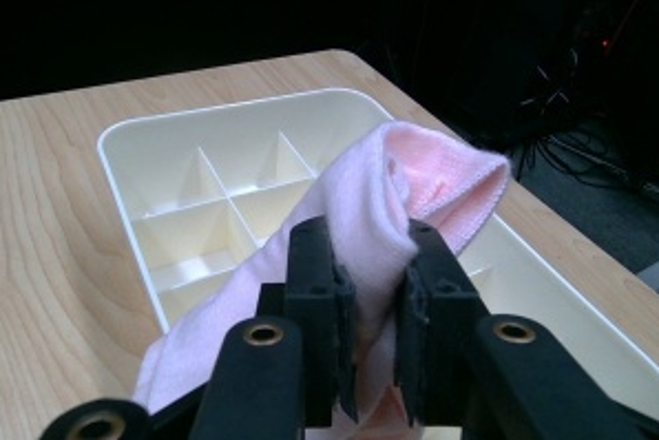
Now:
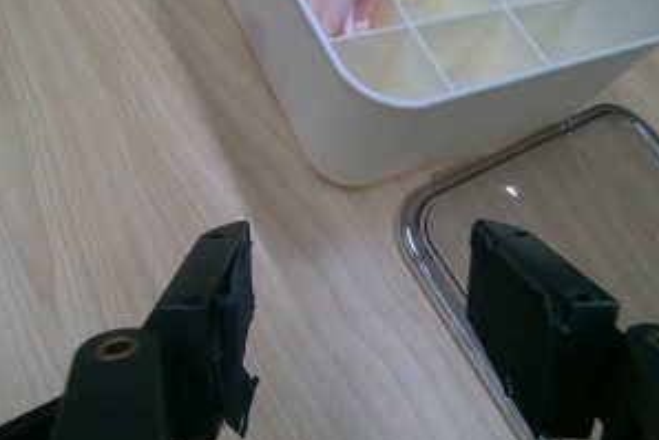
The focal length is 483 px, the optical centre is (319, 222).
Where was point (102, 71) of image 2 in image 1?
out of view
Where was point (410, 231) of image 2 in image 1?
out of view
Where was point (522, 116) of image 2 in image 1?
out of view
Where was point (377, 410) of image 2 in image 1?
out of view
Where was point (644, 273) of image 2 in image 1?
out of view
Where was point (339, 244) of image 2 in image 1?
out of view
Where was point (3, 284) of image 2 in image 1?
out of view
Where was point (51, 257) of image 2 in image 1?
out of view
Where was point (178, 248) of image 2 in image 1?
out of view
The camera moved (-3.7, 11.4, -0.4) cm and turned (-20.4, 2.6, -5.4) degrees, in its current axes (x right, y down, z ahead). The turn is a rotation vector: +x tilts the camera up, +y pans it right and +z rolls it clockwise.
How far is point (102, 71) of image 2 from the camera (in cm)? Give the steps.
In image 1: out of view, so can't triangulate
Depth ≈ 24.0 cm
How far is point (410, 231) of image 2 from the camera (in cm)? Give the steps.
In image 1: out of view, so can't triangulate
Depth ≈ 24.0 cm
